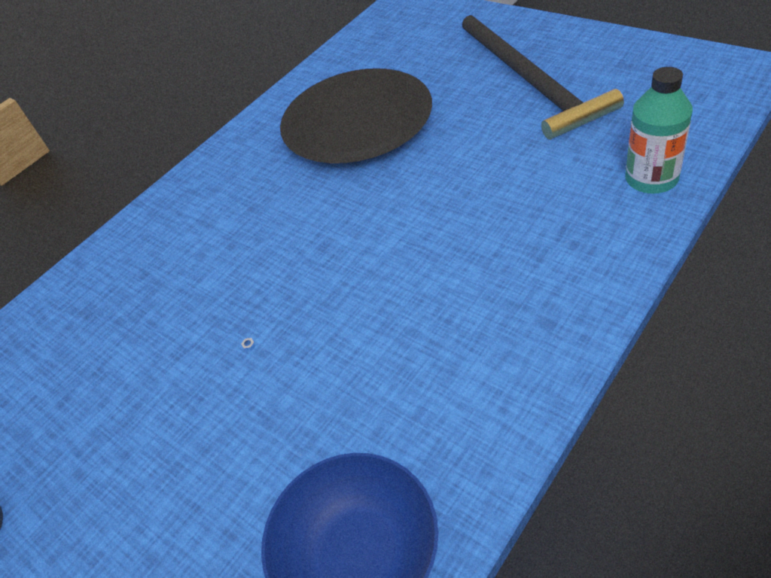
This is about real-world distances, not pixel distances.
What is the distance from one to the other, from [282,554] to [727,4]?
2.812 meters

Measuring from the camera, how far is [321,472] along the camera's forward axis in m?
0.613

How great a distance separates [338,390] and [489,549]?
21.9 cm

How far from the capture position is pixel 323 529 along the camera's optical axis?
607 mm

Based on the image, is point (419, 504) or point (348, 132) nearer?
point (419, 504)

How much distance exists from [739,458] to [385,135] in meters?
1.111

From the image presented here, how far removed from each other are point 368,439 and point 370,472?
0.052 meters

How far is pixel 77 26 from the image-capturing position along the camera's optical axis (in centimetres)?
351.3

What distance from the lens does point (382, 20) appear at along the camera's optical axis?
46.47 inches

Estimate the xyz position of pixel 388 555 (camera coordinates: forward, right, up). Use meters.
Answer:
(0.583, 0.003, -0.227)

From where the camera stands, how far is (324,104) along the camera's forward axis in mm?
1031

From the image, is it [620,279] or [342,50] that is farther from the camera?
[342,50]

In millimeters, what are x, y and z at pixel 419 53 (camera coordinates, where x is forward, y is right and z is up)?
(1092, 54, 376)

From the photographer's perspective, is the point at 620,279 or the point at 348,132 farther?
the point at 348,132

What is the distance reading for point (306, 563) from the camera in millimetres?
587

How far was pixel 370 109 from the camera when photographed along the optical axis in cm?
100.9

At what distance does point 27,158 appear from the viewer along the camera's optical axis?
107.34 inches

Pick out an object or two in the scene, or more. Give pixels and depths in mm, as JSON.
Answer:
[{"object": "plate", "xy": [356, 115], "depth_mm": 1005}]
